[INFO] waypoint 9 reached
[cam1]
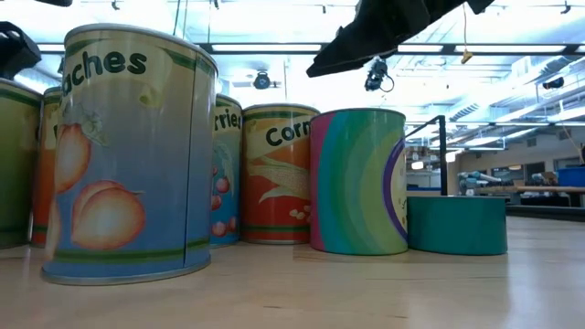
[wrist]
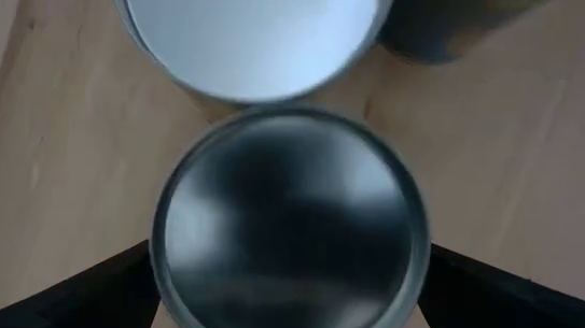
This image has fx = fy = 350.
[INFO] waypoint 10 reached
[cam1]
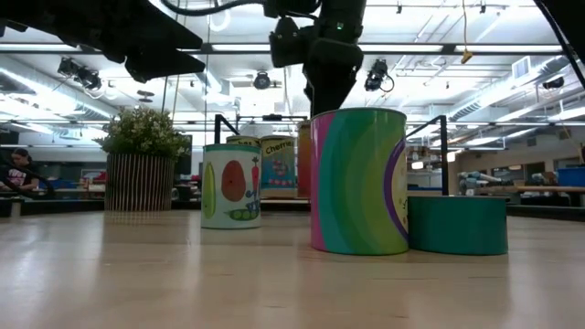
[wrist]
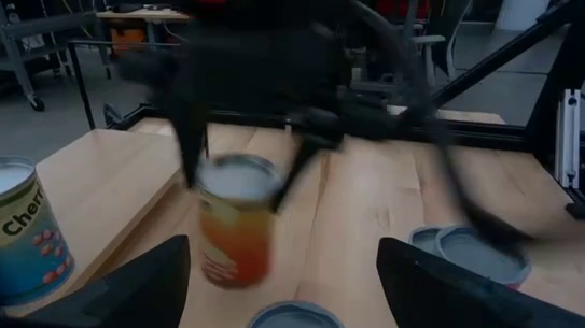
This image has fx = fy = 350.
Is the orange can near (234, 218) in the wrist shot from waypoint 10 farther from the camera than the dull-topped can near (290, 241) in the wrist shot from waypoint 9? Yes.
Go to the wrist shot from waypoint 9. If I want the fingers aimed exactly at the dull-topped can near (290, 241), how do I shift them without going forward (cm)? 0.3 centimeters to the left; 2.0 centimeters up.
